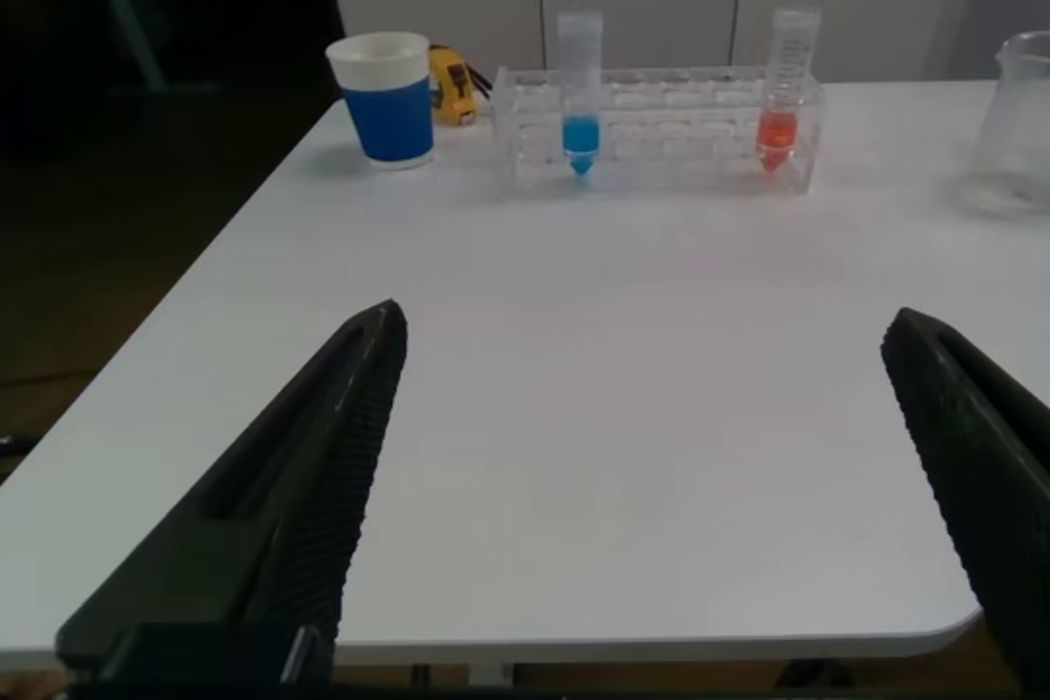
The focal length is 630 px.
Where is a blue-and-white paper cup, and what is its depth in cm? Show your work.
Position in the image: (378, 61)
Opposite edges: (347, 102), (428, 98)
Span in pixels = sqrt((428 - 347)^2 + (102 - 98)^2) = 81 px
Real span ≈ 6.2 cm
Depth = focal length * real span / span in pixels = 630 * 6.2 / 81 = 48.2 cm
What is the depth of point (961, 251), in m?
0.41
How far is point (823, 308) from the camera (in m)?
0.37
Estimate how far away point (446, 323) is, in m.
0.37
